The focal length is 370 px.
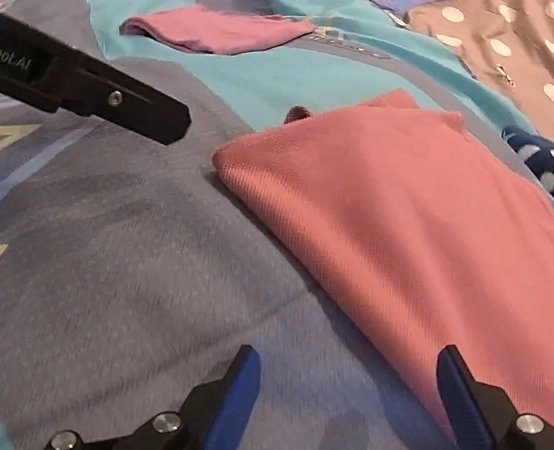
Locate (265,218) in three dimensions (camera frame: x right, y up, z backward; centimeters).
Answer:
(-0.5, 0.3, -16.6)

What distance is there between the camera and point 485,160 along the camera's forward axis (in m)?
0.283

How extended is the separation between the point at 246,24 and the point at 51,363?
22.71 inches

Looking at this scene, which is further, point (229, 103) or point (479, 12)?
point (479, 12)

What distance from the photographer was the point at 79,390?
0.095 metres

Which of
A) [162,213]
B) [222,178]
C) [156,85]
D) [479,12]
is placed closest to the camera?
[162,213]

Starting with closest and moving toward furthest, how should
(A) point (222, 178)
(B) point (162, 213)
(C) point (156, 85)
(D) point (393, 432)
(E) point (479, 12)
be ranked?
(D) point (393, 432) → (B) point (162, 213) → (A) point (222, 178) → (C) point (156, 85) → (E) point (479, 12)

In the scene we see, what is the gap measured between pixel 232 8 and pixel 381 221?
68.8 cm

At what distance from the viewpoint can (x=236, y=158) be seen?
17.9 cm

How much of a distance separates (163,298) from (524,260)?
21.8 centimetres

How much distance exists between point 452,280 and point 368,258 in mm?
47

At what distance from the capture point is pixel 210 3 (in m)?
0.647

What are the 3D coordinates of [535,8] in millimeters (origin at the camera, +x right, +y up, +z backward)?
(744, 708, -790)

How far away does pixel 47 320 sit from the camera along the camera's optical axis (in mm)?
107

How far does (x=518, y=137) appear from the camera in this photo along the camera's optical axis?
0.489 m

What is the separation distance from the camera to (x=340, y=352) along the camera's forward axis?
0.135 meters

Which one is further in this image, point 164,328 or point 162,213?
point 162,213

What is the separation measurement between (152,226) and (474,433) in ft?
0.447

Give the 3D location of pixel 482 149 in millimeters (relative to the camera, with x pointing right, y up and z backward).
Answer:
(189, 76, -304)

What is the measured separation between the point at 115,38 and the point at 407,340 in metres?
0.494

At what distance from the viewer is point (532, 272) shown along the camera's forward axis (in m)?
0.200

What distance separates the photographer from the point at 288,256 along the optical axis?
15.9 cm
